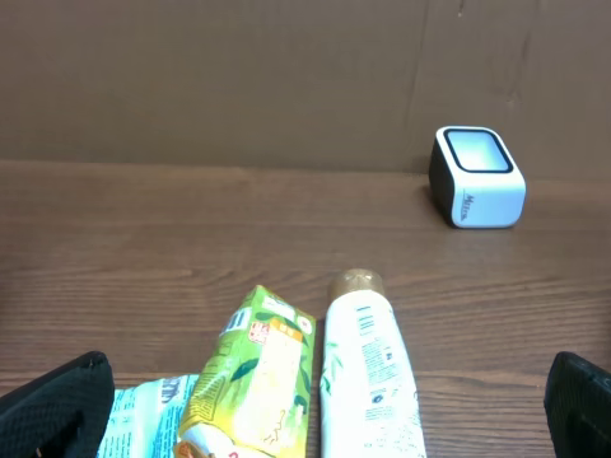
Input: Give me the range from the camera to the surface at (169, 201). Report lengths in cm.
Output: around 52.1cm
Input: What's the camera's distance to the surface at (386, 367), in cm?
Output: around 25.3cm
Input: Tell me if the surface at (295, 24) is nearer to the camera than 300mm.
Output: no
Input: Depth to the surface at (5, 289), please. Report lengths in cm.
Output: around 36.9cm
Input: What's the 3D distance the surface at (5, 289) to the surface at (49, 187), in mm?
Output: around 210mm
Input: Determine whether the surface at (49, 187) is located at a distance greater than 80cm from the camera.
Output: no
